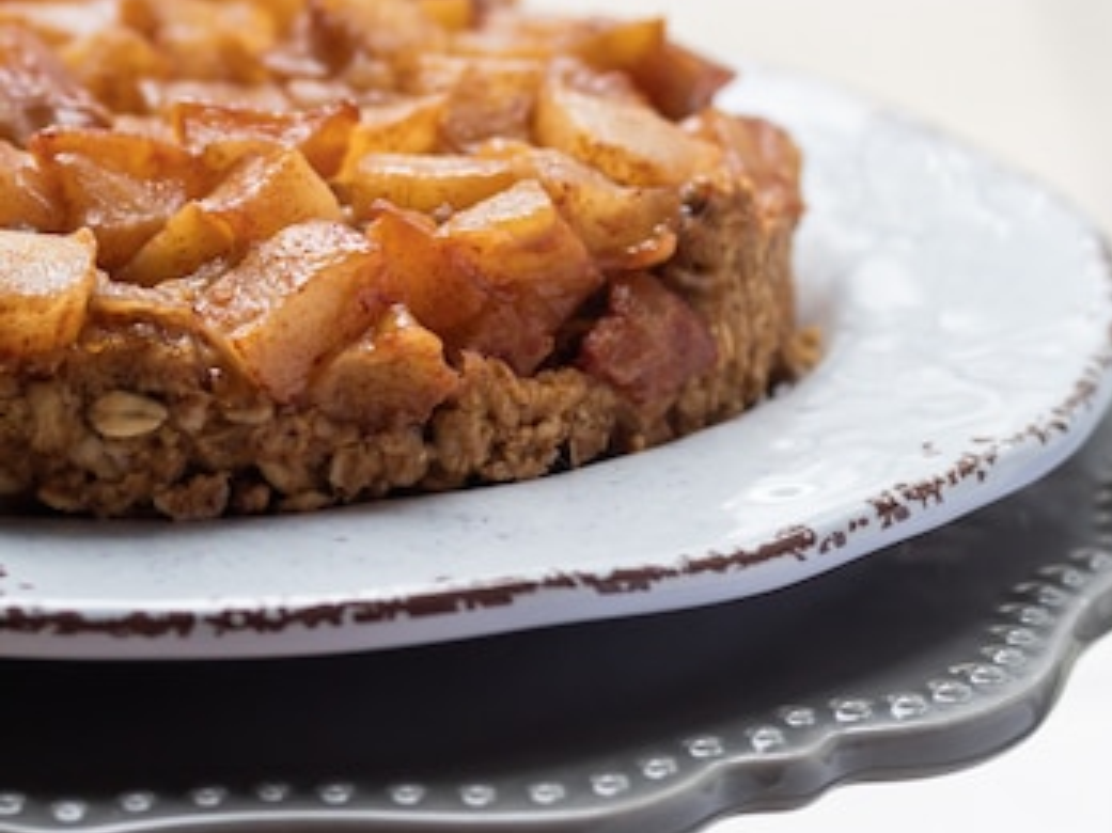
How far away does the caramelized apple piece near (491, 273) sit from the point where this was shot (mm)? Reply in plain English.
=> Roughly 692 mm.
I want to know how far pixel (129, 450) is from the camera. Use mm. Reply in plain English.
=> Close to 672 mm.
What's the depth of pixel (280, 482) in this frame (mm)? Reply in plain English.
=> 675 mm.
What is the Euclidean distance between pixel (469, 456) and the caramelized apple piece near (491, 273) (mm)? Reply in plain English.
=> 26 mm or so.
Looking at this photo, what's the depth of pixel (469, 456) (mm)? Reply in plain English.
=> Approximately 684 mm.
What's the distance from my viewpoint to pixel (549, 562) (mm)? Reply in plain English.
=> Maybe 643 mm.
